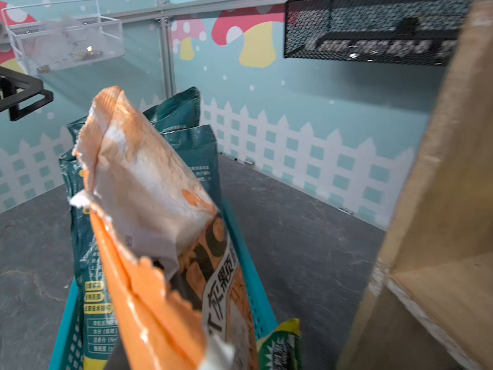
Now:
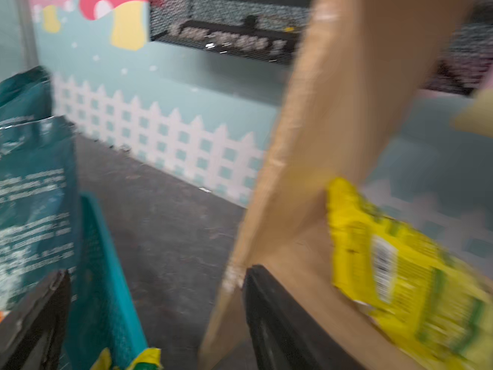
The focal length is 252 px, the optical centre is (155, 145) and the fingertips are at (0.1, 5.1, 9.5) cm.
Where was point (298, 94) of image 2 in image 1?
[454, 92]
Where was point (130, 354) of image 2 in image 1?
[262, 333]
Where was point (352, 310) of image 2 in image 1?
out of view
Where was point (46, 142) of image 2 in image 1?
[196, 144]
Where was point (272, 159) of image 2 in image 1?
[425, 155]
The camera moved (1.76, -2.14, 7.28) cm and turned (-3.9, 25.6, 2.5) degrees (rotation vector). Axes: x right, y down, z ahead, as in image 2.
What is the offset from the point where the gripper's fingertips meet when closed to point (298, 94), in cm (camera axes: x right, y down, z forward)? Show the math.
In image 1: (454, 92)
Lens distortion: small
With the camera's turn undone = (454, 92) rotated by (3.9, -25.6, -2.5) degrees = (269, 85)
Parallax in x = 269 - 298 = -29 px
Pixels from centre = 269 - 155 = 114 px
Depth = (focal length * move right - pixels from centre * move ahead) / parallax = (252 * 1.76 - 114 * 7.28) / (-29) = (443.52 - 829.92) / (-29) = -386.4 / (-29) = 13.3 cm
Right of the camera ~ 7.5 cm
Down from the camera ~ -2.5 cm
Offset = (right, down, depth) - fingertips = (7.5, -2.5, 13.3) - (0.1, 5.1, 9.5) = (7.4, -7.6, 3.8) cm
Is that point where the fingertips would close? no
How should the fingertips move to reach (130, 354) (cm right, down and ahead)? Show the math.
In image 1: (262, 333)
Lens distortion: small
With the camera's turn undone = (262, 333) rotated by (3.9, -25.6, -2.5) degrees = (148, 292)
Parallax in y = 292 - 354 = -62 px
Pixels from centre = 292 - 145 = 147 px
Depth = (focal length * move down - pixels from centre * move ahead) / parallax = (252 * (-2.14) - 147 * 7.28) / (-62) = (-539.28 - 1070.16) / (-62) = -1609.44 / (-62) = 26.0 cm
Right of the camera ~ -2.7 cm
Down from the camera ~ 20.2 cm
Offset = (right, down, depth) - fingertips = (-2.7, 20.2, 26.0) - (0.1, 5.1, 9.5) = (-2.8, 15.1, 16.5) cm
Is that point where the fingertips would close? no
